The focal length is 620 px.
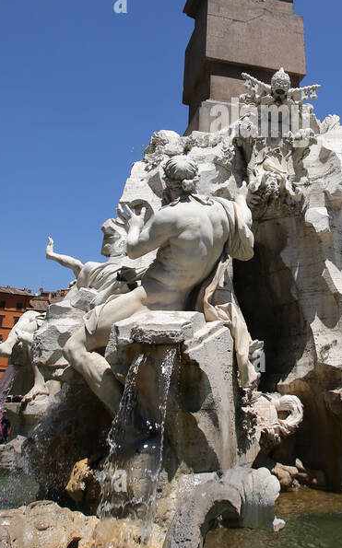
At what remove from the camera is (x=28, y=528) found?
14.2ft

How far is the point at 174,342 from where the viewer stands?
4543 millimetres

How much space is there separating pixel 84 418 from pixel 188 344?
2.03m

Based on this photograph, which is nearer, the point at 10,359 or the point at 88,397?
the point at 88,397

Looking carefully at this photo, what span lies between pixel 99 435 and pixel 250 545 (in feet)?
6.66

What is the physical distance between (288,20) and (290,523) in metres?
7.15

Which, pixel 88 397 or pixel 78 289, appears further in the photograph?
pixel 78 289

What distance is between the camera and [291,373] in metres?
6.69

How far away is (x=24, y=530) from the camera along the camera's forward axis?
4302mm

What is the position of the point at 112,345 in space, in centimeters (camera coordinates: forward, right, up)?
(475, -39, -49)

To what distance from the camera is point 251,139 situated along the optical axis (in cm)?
714

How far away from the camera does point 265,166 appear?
689cm

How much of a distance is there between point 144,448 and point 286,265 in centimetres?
294

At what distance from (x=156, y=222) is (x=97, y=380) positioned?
4.20 ft

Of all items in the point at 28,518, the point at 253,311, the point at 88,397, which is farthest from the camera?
the point at 253,311

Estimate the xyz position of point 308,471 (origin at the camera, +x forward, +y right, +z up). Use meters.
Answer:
(6.72, 1.44, -1.99)

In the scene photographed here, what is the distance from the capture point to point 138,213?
25.3 ft

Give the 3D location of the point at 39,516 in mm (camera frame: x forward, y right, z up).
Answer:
(4473, -803, -1501)

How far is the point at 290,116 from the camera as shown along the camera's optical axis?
7062 mm

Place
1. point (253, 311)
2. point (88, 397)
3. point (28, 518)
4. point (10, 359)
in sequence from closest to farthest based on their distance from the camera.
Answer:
point (28, 518) < point (88, 397) < point (253, 311) < point (10, 359)

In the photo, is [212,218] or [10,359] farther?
[10,359]

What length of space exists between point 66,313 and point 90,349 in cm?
225

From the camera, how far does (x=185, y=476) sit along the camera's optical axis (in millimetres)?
4728
